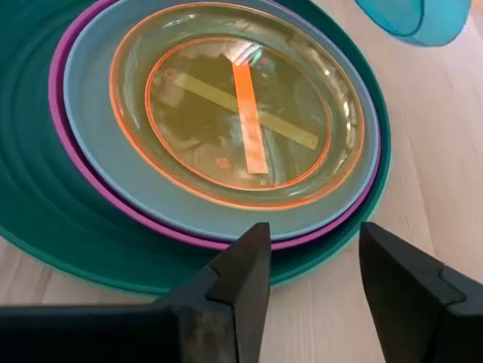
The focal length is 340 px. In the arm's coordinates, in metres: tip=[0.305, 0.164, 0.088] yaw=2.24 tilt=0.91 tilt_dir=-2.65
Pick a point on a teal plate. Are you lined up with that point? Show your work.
Teal plate: pixel (23, 189)
Spot straight below the gripper: (267, 304)
Offset right in the picture ≈ -0.123 m
Offset up in the picture ≈ 0.038 m
Picture right, in the arm's axes = (cos(yaw), sin(yaw)) = (cos(2.24), sin(2.24)) = (-0.620, 0.784)
Picture up, in the arm's axes = (-sin(yaw), cos(yaw)) = (-0.784, -0.620)
Move = offset right * picture right + offset up * picture up = -0.123 * (-0.620, 0.784) + 0.038 * (-0.784, -0.620) = (0.046, -0.120) m
New position = tip + move = (0.305, 0.164) + (0.046, -0.120) = (0.351, 0.044) m
Length of the move = sqrt(0.046^2 + (-0.120)^2) = 0.129 m
Lined up (within 0.02 m)? 0.129 >= 0.02, so no
